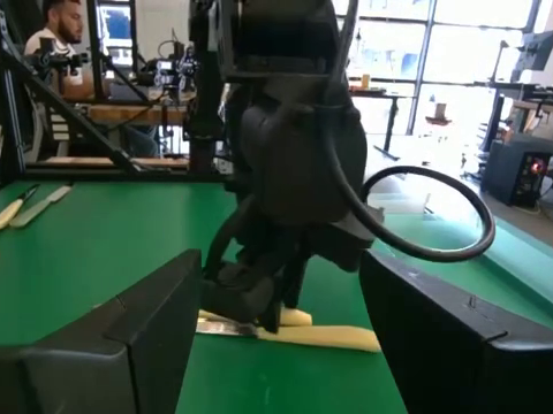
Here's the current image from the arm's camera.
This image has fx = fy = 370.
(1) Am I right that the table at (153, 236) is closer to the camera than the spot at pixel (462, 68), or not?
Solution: yes
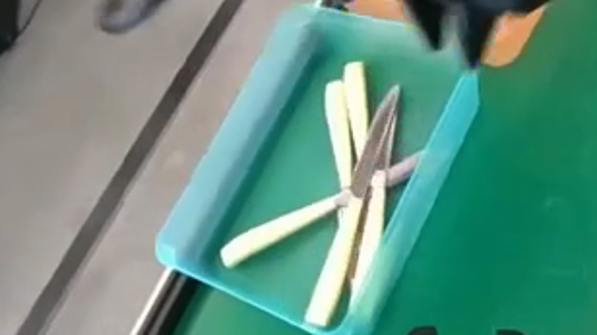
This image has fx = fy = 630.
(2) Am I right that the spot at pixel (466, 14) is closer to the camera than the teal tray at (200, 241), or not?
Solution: yes
